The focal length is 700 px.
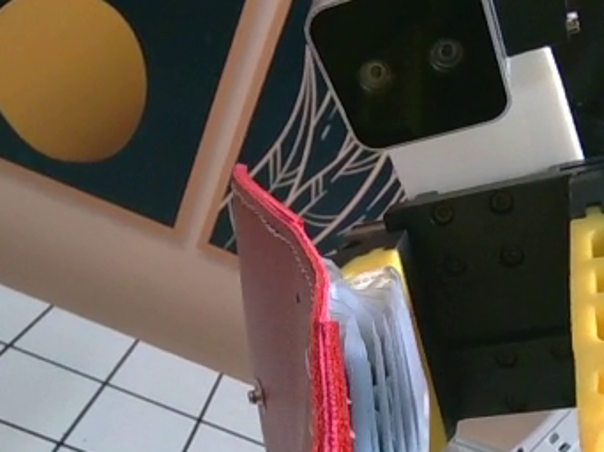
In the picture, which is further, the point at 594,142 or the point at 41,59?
the point at 41,59

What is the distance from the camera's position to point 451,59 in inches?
6.65

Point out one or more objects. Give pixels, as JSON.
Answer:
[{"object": "red card holder", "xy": [299, 412]}]

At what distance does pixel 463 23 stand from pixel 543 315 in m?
0.082

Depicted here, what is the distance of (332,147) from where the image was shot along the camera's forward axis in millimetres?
758

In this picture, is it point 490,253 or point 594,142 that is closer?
point 490,253

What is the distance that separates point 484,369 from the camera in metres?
0.198

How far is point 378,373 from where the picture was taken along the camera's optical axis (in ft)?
0.296

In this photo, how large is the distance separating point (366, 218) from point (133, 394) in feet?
1.012

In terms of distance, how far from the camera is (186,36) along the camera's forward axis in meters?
0.746

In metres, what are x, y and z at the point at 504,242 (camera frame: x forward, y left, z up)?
(0.188, -0.055, -0.005)

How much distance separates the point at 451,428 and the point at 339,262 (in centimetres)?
5.9

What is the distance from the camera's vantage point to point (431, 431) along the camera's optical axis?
175mm

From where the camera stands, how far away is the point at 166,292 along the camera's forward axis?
839 mm

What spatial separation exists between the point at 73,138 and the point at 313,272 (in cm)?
74.5

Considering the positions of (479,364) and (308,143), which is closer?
(479,364)

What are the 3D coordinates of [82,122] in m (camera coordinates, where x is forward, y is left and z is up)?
(0.794, 0.236, 0.109)

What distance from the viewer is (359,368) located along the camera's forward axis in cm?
8.9
